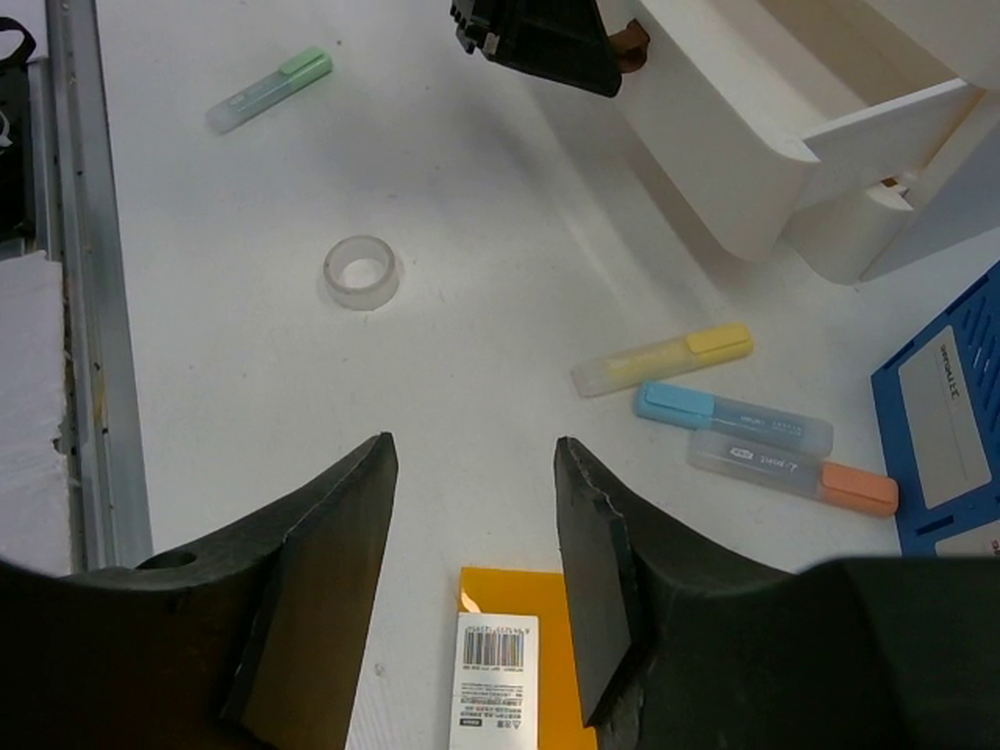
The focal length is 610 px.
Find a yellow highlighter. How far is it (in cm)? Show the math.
Pixel: (710, 347)
Endpoints: (574, 384), (750, 336)
Size in the image = sqrt((750 - 574)**2 + (384 - 336)**2) = 182 px
Physical size ~ 11.7 cm
Distance from the camera = focal length * physical size / size in the image = 610 * 11.7 / 182 = 39.2 cm
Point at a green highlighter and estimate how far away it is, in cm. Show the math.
Pixel: (310, 63)
Endpoints: (210, 124), (328, 54)
Size in the image = sqrt((328 - 210)**2 + (124 - 54)**2) = 137 px
Physical size ~ 11.8 cm
Distance from the camera = focal length * physical size / size in the image = 610 * 11.8 / 137 = 52.5 cm
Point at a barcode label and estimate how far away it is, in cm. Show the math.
Pixel: (488, 647)
Endpoints: (464, 646), (522, 648)
Size in the image = sqrt((522 - 464)**2 + (648 - 646)**2) = 58 px
Physical size ~ 2.9 cm
Distance from the camera = focal length * physical size / size in the image = 610 * 2.9 / 58 = 30.5 cm
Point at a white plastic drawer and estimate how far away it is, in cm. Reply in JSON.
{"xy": [838, 125], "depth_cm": 29.0}
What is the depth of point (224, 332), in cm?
41.6
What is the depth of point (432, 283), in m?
0.431
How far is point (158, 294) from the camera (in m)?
0.431
